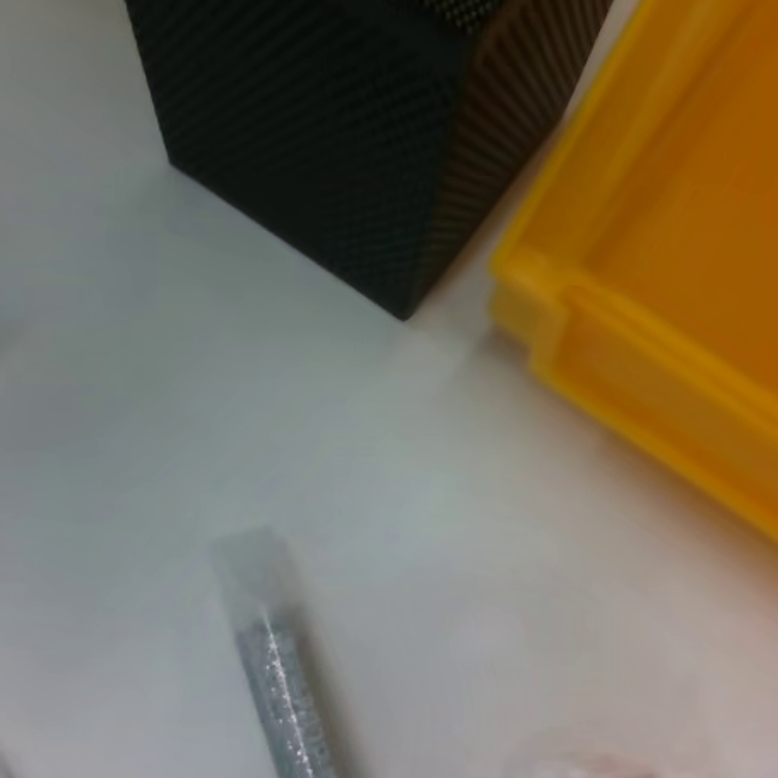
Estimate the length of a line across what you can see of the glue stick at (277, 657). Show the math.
Actual size ≈ 1.3 cm
Endpoints: (242, 666), (302, 652)
Size in the image = √((302 - 242)² + (666 - 652)²) = 62 px
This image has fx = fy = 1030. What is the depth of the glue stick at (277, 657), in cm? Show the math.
Distance from the camera = focal length · actual size / size in the image = 1030 · 1.3 / 62 = 21.6 cm
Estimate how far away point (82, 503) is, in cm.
22.9
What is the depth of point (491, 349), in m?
0.242
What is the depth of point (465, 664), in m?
0.220
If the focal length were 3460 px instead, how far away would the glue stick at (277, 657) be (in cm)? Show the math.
Distance from the camera = focal length · actual size / size in the image = 3460 · 1.3 / 62 = 72.5 cm
